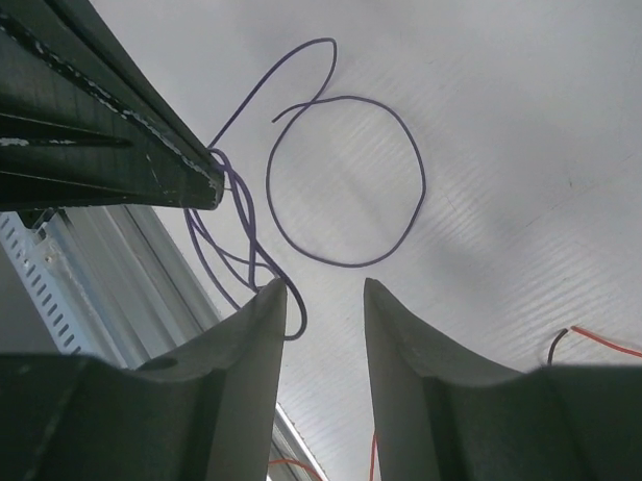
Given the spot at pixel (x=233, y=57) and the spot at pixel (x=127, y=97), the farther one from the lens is the spot at pixel (x=233, y=57).
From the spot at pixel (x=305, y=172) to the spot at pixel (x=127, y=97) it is 152 millimetres.
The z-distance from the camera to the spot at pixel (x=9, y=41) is 101 millimetres.
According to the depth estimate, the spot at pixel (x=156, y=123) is 124 millimetres from the camera.
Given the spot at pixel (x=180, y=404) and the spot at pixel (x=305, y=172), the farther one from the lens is the spot at pixel (x=305, y=172).
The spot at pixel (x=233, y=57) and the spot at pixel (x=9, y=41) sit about 195 millimetres from each other.
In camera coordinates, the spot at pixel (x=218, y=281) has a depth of 292 millimetres.
